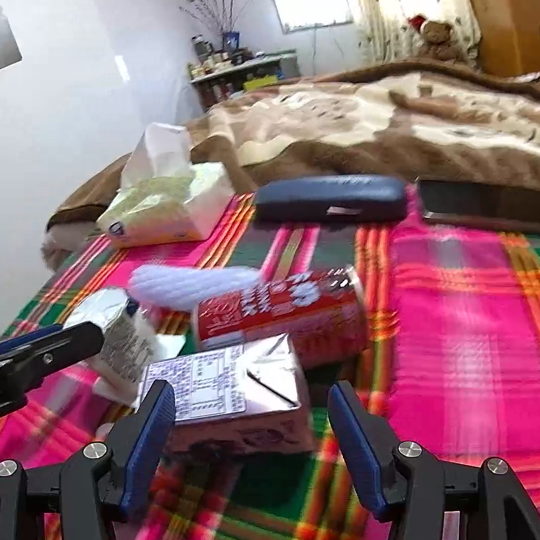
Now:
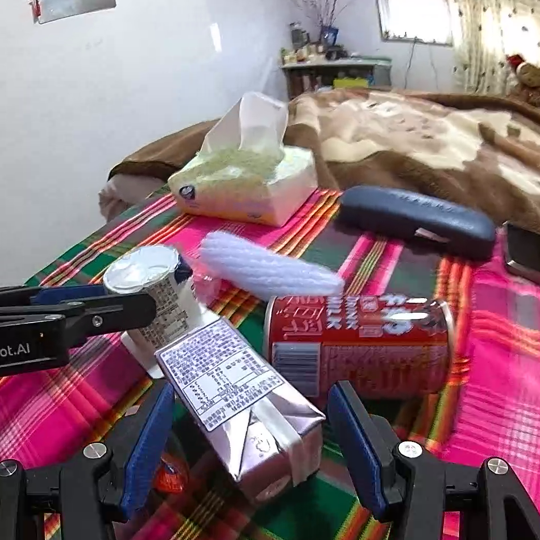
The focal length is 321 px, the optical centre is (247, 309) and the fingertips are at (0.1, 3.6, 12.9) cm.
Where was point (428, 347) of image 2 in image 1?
[339, 309]
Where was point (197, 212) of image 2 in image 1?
[130, 245]
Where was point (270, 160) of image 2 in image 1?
[182, 180]
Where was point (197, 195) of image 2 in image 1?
[126, 229]
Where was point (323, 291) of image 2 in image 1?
[241, 287]
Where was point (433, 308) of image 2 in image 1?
[338, 274]
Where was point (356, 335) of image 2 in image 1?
[270, 316]
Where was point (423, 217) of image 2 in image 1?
[331, 196]
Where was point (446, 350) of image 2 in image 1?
[357, 307]
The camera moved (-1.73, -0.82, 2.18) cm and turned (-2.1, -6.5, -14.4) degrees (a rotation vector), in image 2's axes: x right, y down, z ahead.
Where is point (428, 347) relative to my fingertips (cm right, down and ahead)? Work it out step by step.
In image 1: (339, 309)
Lens distortion: too large to triangulate
Depth ~ 11.9 cm
Right of the camera ~ 7.6 cm
Down from the camera ~ 1.6 cm
From the fingertips = (right, down, depth) - fingertips = (7.6, 1.6, 11.9) - (0.1, 3.6, 12.9) = (7.5, -2.0, -1.0) cm
Between the fingers? no
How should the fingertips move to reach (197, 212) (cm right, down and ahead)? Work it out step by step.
In image 1: (130, 245)
Lens distortion: small
Without the rotation = (130, 245) rotated by (2.1, 6.5, 14.4) degrees = (189, 213)
Disparity in x = 189 - 197 = -8 px, too small to triangulate
Depth ~ 33.5 cm
Right of the camera ~ -5.4 cm
Down from the camera ~ -10.5 cm
From the fingertips = (right, down, depth) - fingertips = (-5.4, -10.5, 33.5) - (0.1, 3.6, 12.9) = (-5.5, -14.1, 20.6) cm
Between the fingers? no
